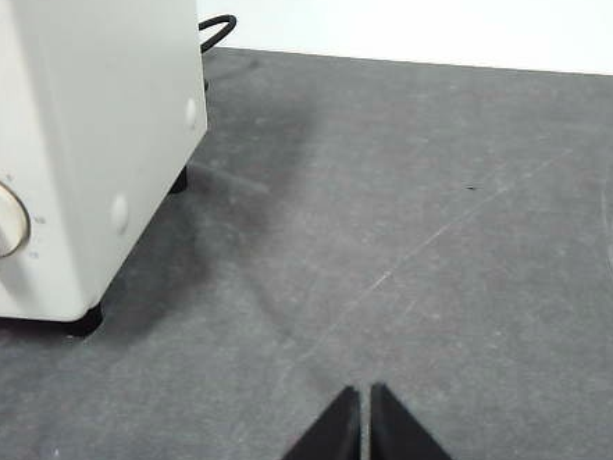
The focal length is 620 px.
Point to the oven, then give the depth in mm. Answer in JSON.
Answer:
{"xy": [60, 118], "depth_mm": 238}

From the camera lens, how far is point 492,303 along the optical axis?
0.325m

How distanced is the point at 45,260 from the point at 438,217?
0.238 meters

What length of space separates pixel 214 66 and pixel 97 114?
39.4 centimetres

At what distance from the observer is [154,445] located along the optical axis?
0.250 m

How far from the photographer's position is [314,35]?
26.41 inches

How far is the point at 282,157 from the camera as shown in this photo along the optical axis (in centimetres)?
47.2

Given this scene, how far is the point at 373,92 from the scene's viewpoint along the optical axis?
59.5 centimetres

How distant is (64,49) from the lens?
0.776 feet

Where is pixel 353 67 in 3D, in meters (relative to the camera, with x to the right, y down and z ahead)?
(0.049, -0.168, 0.655)

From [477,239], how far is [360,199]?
85 millimetres

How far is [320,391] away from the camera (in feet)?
0.898

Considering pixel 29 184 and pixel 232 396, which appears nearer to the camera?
pixel 29 184

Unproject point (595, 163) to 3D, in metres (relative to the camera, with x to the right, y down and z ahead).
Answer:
(0.224, -0.052, 0.473)

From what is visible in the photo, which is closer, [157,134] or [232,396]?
[232,396]

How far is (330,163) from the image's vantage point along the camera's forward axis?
46.5 centimetres

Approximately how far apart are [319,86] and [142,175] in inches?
12.37

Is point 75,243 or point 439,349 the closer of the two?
point 75,243
